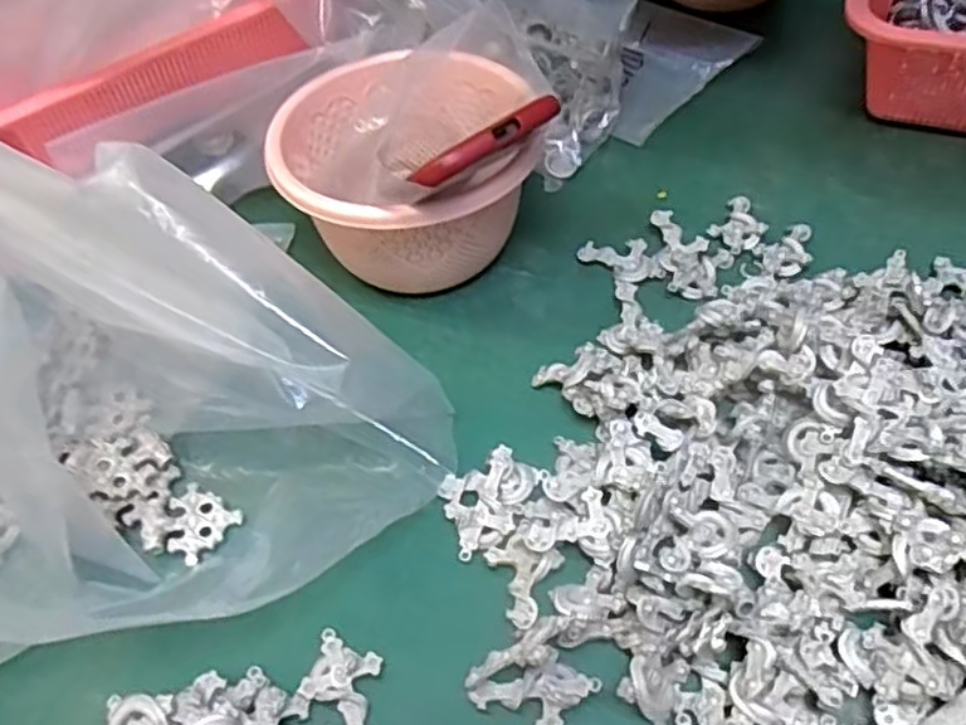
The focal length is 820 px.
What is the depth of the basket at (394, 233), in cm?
47.2
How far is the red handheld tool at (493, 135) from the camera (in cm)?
38.1
